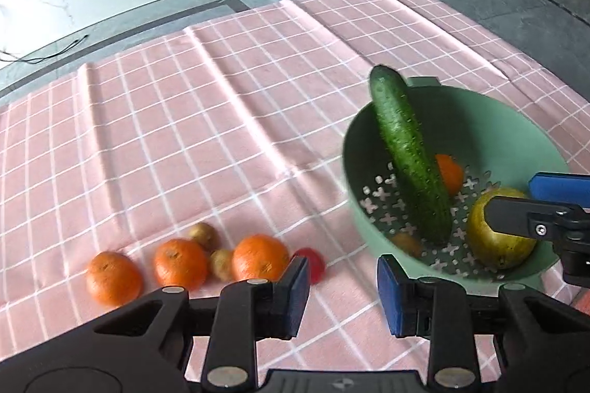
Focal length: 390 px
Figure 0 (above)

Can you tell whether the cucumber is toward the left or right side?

right

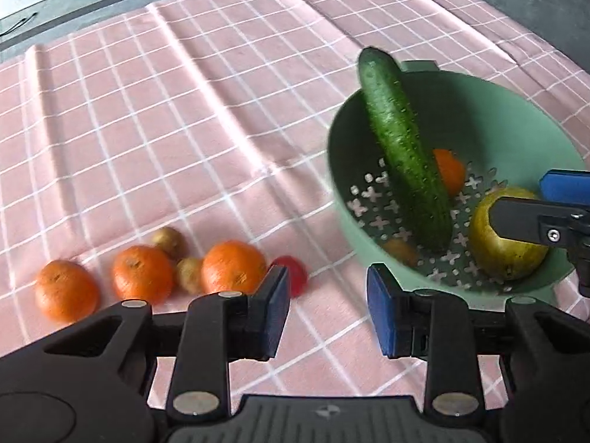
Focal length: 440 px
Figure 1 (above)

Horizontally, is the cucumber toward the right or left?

right

